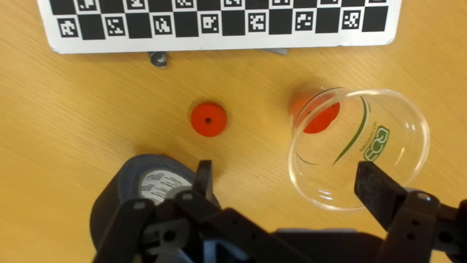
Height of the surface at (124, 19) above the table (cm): 1.9
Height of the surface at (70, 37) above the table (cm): 2.0
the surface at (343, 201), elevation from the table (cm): 0.0
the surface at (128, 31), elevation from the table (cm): 2.0
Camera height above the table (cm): 26.4
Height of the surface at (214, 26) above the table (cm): 2.0
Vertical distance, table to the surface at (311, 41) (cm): 2.1
